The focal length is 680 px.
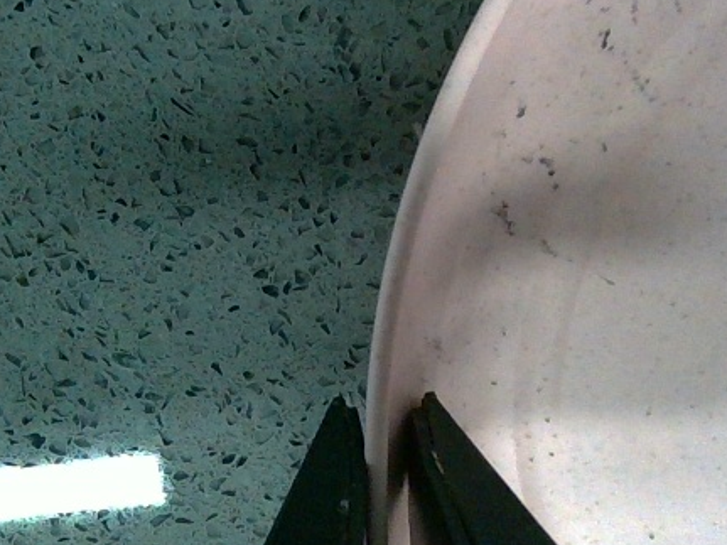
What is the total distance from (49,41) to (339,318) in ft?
0.205

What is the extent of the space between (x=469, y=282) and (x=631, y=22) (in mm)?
44

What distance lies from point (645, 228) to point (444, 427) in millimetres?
46

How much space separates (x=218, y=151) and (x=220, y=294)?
0.076 feet

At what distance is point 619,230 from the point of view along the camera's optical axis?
107 mm

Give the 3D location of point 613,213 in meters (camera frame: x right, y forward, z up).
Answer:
(0.038, 0.107, 0.009)

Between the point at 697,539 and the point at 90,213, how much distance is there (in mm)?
115

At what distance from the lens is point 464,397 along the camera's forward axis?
108mm

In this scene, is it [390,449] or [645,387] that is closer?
[390,449]

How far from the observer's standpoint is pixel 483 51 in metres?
0.096

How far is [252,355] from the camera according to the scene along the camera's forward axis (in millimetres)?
112

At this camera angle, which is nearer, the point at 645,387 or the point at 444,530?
the point at 444,530

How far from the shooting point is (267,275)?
0.110 metres

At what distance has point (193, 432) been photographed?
0.114 m

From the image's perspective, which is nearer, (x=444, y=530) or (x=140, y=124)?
(x=444, y=530)

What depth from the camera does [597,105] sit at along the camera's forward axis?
0.335ft

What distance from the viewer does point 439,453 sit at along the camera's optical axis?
8.5 cm

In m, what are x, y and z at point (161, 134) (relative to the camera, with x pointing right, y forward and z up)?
(-0.032, 0.104, 0.022)

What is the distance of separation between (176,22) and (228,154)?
21 mm

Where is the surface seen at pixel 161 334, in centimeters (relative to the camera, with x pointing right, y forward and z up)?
(-3.4, 11.0, -1.0)

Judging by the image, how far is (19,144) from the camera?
10.2cm
